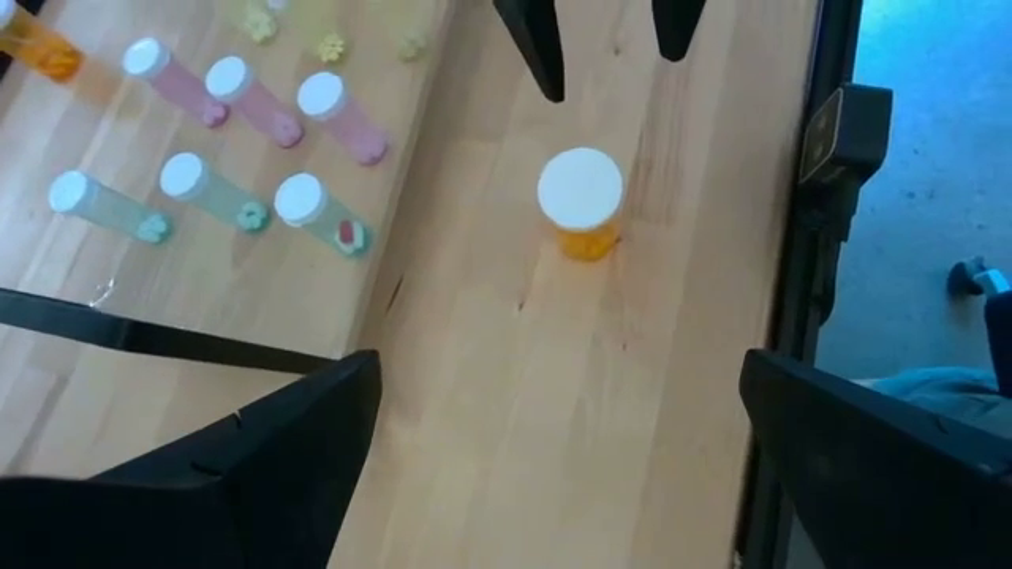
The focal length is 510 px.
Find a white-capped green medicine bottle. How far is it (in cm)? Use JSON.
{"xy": [83, 198], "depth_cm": 29.1}
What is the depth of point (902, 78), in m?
1.135
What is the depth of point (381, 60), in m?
0.353
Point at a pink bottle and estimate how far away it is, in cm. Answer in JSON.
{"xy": [233, 84], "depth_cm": 29.1}
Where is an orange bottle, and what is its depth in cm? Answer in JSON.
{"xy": [37, 46], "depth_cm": 45.3}
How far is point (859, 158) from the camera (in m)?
0.264
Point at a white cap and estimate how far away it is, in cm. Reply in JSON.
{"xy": [581, 174], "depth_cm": 27.4}
